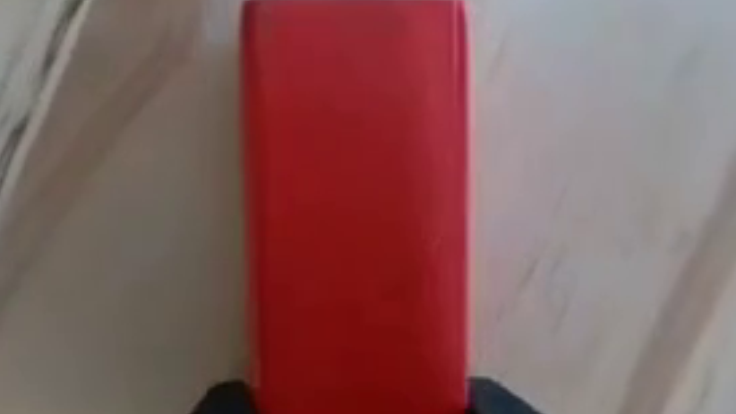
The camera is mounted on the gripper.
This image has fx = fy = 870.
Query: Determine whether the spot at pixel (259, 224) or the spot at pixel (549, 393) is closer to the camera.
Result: It looks like the spot at pixel (259, 224) is nearer.
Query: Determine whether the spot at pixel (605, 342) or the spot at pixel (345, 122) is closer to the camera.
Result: It looks like the spot at pixel (345, 122) is nearer.
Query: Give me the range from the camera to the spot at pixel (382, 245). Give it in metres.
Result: 0.095 m from the camera.
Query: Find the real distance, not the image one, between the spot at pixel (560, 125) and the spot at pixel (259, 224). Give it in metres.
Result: It comes to 0.042 m.
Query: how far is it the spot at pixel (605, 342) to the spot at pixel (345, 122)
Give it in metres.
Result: They're about 0.047 m apart.
